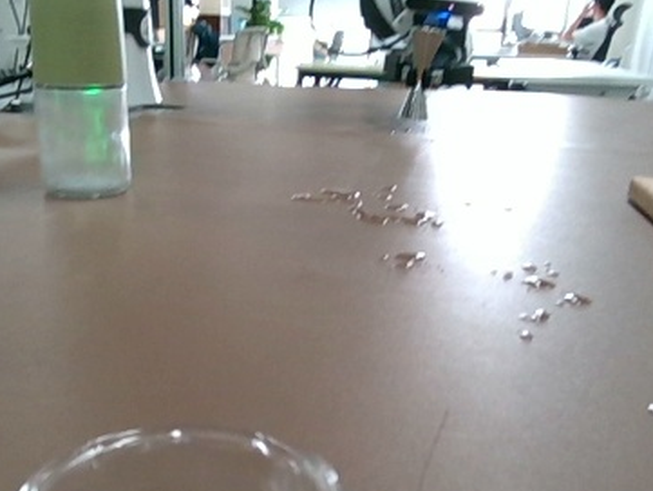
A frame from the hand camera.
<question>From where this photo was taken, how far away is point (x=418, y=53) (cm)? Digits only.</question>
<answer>108.2</answer>
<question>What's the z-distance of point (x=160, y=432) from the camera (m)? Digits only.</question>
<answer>0.229</answer>
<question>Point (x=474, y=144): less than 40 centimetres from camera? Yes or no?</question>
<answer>no</answer>
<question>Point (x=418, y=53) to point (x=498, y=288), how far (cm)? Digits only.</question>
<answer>75.7</answer>
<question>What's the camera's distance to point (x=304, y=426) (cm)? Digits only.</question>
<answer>24.0</answer>
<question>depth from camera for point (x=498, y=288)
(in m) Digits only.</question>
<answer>0.389</answer>
